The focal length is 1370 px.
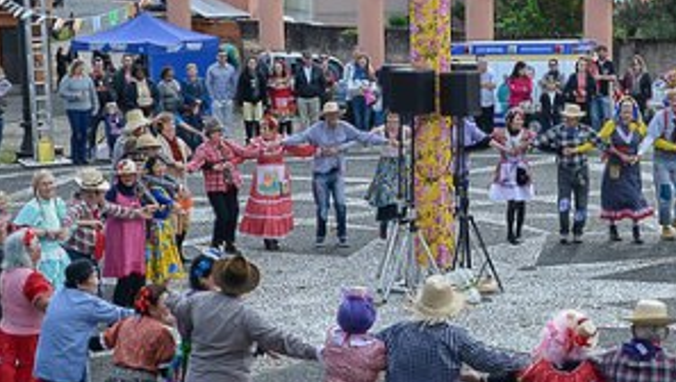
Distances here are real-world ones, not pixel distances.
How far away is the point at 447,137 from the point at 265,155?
236cm

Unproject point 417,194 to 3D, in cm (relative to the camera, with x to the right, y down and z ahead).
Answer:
(76, 3, 1309)

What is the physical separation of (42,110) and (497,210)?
10.4 m

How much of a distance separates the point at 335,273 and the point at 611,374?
7.82m

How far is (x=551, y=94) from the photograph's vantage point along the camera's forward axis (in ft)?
76.9

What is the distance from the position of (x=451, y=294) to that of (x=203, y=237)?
956cm

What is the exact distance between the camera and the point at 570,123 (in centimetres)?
1489

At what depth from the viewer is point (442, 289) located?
677 cm

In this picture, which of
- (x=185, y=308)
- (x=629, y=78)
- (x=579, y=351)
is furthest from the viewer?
(x=629, y=78)

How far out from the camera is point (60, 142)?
25949mm

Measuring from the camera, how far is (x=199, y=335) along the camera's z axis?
7.52m

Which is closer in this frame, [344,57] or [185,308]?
[185,308]

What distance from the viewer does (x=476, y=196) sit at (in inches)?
736

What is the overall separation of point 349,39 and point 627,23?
835 cm

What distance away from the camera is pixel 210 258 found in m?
8.34

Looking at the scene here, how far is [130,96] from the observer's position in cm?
2377

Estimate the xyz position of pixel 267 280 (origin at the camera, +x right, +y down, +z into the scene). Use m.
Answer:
(-0.68, 0.88, 13.72)

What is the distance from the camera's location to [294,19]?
44.7 meters

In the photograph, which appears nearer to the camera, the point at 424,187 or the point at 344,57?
the point at 424,187

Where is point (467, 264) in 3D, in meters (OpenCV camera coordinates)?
(1.25, 0.72, 13.18)

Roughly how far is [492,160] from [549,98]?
2099 millimetres

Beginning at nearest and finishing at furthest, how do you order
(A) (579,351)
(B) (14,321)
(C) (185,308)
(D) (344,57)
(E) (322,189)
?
1. (A) (579,351)
2. (C) (185,308)
3. (B) (14,321)
4. (E) (322,189)
5. (D) (344,57)

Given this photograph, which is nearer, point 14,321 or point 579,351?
point 579,351
